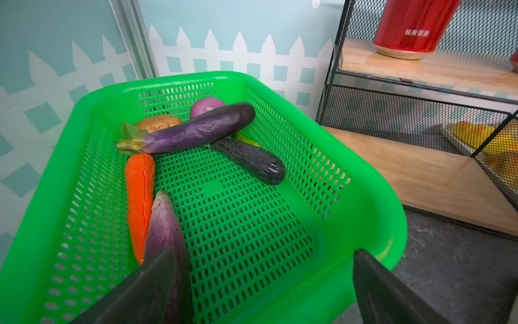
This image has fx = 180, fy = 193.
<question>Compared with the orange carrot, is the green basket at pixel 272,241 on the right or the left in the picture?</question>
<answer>Right.</answer>
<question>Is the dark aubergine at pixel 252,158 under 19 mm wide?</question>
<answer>No.</answer>
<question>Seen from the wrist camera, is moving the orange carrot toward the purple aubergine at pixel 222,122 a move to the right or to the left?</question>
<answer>Right.</answer>
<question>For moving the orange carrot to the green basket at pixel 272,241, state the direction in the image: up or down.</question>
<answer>Down.</answer>
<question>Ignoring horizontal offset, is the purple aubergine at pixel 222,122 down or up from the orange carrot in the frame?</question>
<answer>Up.</answer>
